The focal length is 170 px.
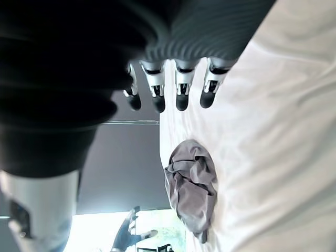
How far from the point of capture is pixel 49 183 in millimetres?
59

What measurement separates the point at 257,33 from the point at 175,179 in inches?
15.07

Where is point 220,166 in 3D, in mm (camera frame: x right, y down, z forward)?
(131, 70, 357)

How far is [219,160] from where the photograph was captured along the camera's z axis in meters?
0.36

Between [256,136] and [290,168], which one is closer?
[290,168]

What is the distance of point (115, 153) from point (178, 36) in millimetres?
1333

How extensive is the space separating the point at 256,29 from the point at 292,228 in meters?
0.26

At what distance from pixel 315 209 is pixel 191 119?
31.9cm

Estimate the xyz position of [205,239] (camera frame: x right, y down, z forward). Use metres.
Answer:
(0.116, 0.270, 0.425)

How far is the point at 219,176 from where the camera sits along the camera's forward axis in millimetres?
367

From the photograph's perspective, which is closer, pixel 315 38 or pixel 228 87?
pixel 315 38

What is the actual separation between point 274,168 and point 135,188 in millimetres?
1272

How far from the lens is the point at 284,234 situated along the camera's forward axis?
0.23 m

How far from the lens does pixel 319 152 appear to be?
19.2 cm

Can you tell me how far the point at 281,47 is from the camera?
22.8 centimetres

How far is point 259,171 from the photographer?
26.5 centimetres

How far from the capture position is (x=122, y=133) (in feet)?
4.37

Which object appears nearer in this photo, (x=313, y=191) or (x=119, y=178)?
(x=313, y=191)

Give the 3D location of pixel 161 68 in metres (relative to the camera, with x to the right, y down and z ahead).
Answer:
(0.001, -0.046, 0.118)

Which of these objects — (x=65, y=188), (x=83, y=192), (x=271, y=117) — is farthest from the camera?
(x=83, y=192)

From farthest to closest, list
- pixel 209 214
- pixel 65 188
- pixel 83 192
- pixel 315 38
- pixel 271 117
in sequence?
pixel 83 192
pixel 209 214
pixel 271 117
pixel 315 38
pixel 65 188

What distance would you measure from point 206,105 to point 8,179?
0.14 metres

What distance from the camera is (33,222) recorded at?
0.200 feet
